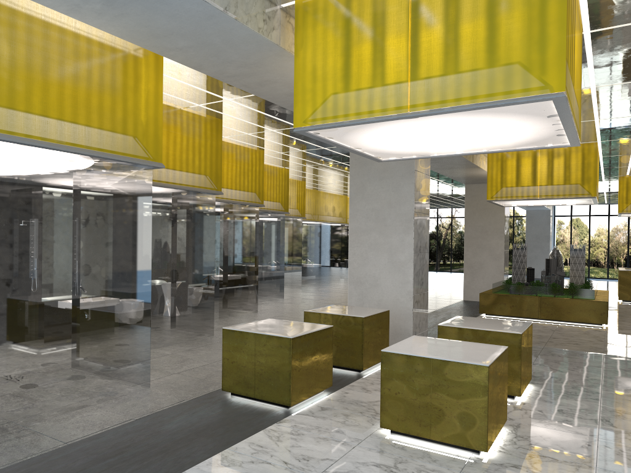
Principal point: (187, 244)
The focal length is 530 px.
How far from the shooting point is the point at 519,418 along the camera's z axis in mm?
7877

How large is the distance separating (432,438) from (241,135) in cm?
1144

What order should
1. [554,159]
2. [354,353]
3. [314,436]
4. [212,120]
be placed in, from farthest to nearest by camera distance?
[554,159], [212,120], [354,353], [314,436]

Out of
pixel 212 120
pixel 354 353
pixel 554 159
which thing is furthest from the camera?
pixel 554 159

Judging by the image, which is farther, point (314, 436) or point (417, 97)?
point (314, 436)

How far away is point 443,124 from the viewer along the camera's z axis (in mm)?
6822

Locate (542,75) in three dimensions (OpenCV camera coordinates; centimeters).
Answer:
(370, -176, 548)

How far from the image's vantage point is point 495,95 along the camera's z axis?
5750mm

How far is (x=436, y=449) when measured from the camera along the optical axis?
663cm

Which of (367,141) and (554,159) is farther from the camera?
(554,159)

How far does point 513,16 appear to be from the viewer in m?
5.64

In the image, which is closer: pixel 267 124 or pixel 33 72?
pixel 33 72

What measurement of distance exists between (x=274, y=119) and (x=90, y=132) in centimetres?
750

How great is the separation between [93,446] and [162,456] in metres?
0.92

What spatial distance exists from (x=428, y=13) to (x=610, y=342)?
12.9 meters

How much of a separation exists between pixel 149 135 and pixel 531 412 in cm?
750

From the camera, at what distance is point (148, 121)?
8916mm

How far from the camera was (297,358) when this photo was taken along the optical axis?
810 centimetres

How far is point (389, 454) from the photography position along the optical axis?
646 cm

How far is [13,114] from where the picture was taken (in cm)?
691

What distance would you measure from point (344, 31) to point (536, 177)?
14.6m

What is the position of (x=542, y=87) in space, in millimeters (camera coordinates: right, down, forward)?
(3702, -1640, 5478)

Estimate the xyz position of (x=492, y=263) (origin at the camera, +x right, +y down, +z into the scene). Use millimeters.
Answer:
(13694, 874, 23669)
